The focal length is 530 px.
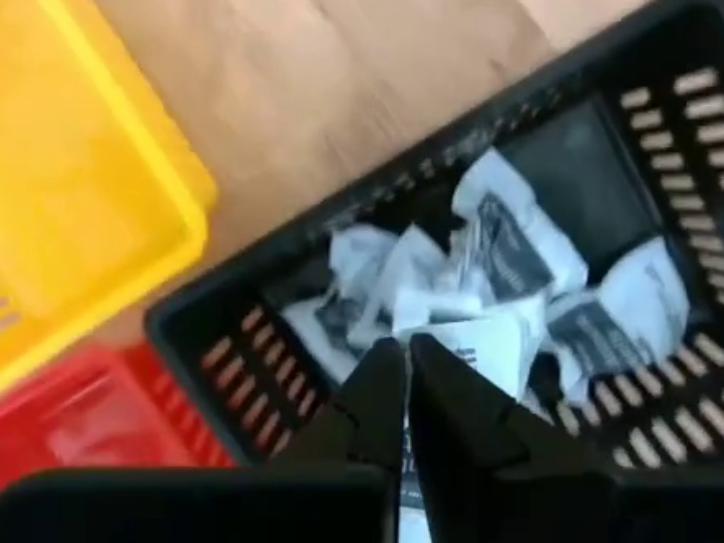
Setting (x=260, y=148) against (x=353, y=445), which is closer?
(x=353, y=445)

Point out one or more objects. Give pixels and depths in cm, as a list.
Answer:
- black tray (674, 133): 13.5 cm

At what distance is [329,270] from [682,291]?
10.8 centimetres

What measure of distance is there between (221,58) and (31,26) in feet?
0.20

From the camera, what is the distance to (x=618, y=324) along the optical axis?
15.8 centimetres

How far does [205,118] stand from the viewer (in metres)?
0.17

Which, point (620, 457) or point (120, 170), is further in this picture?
point (120, 170)

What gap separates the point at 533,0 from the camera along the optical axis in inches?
6.01

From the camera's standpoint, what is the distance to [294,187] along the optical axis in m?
0.17

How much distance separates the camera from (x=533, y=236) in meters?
0.15

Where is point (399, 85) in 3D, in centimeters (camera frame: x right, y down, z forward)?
(1.1, -5.6, 16.1)

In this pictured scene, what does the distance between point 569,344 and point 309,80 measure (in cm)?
11.3

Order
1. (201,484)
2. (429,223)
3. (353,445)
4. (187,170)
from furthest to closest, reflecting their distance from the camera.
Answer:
1. (429,223)
2. (187,170)
3. (353,445)
4. (201,484)

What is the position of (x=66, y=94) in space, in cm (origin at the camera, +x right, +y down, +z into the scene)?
(-9.4, -5.6, 16.5)

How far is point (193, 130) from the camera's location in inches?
6.63

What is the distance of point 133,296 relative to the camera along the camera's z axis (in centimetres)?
12.6

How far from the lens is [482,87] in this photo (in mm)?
159

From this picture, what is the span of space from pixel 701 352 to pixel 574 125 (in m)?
0.08
